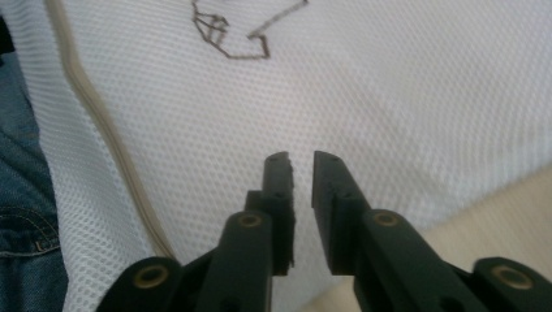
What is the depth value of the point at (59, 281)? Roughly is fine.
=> 19 centimeters
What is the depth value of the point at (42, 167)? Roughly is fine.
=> 21 centimeters
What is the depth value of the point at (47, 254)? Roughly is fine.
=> 19 centimeters
